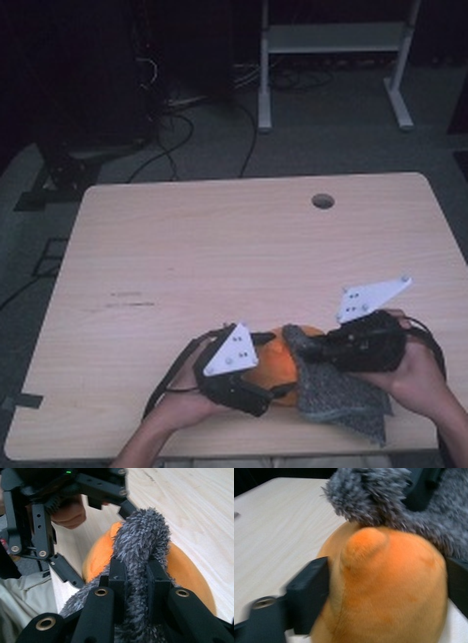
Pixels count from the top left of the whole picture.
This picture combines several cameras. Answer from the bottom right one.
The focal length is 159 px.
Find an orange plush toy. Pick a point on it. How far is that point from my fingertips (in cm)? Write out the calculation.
Where the fingertips would meet: at (386, 566), depth ≈ 11.4 cm
Orange plush toy: at (386, 591), depth ≈ 7.1 cm
Forward = object depth - fingertip depth = 7.1 - 11.4 = -4.3 cm
Right of the fingertips ≈ -0.4 cm
Down from the fingertips ≈ 0.9 cm
Total distance = √(forward² + right² + down²) = √((-4.3)² + (-0.4)² + 0.9²) = 4.4 cm
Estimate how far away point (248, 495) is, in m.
0.45
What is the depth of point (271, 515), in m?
0.35
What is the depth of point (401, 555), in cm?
7.3
